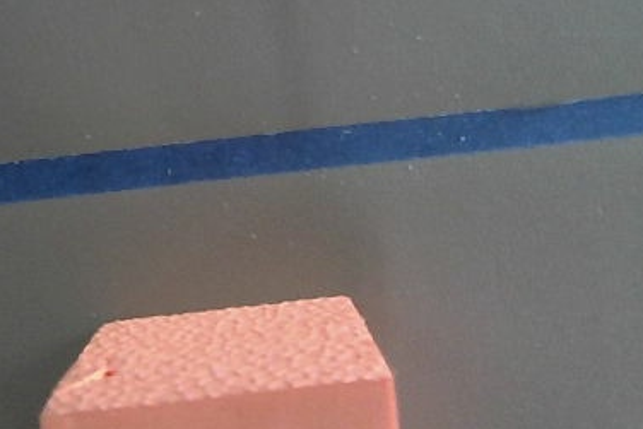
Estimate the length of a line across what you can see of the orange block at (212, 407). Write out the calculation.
Actual size ≈ 5.8 cm
Endpoints: (45, 407), (397, 407)
Size in the image = 397 − 45 = 352 px
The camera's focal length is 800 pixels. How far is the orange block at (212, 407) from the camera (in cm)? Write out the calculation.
Depth = focal length × actual size / size in the image = 800 × 5.8 / 352 = 13.2 cm
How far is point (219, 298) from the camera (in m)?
0.19
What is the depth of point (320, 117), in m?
0.19
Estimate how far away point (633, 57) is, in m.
0.19
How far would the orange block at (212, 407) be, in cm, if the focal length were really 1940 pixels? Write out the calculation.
Depth = focal length × actual size / size in the image = 1940 × 5.8 / 352 = 32.0 cm
